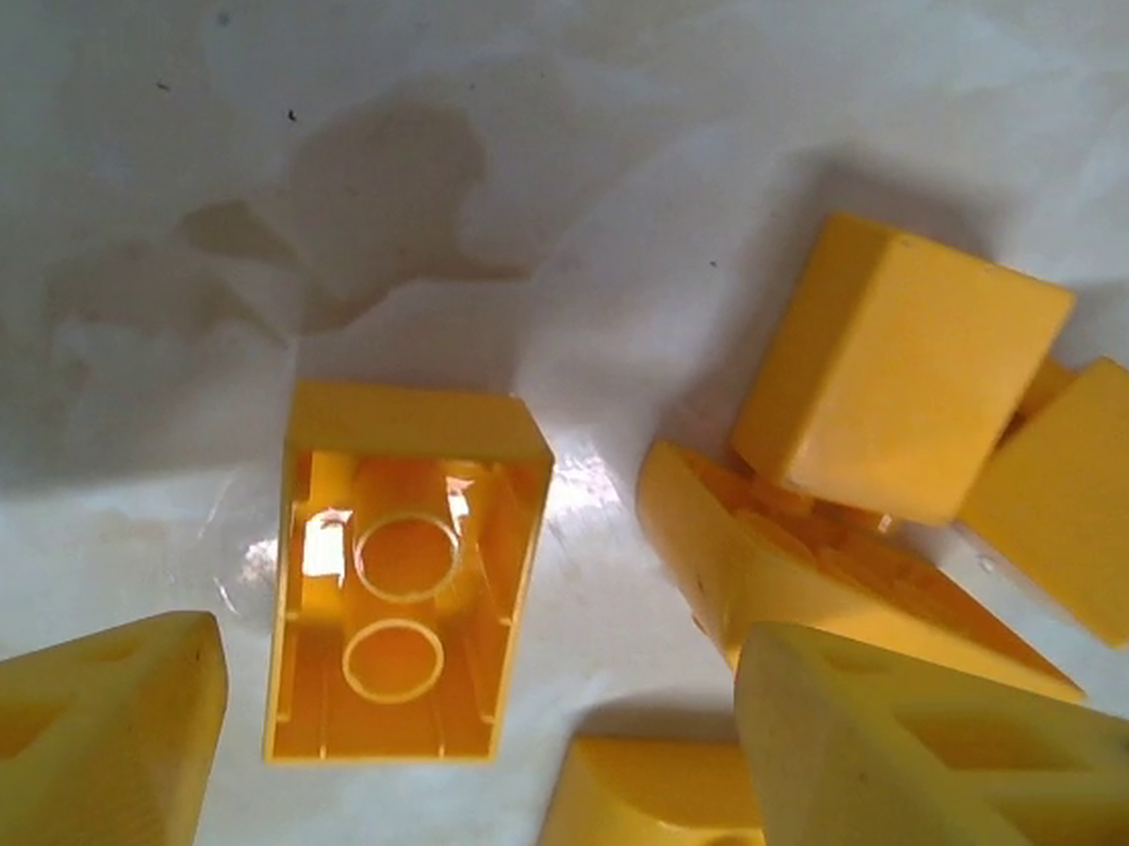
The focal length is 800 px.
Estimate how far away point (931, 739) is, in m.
0.071
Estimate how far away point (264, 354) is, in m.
0.110
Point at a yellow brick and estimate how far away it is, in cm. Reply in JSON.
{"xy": [911, 343], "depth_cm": 10.6}
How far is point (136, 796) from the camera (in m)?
0.072
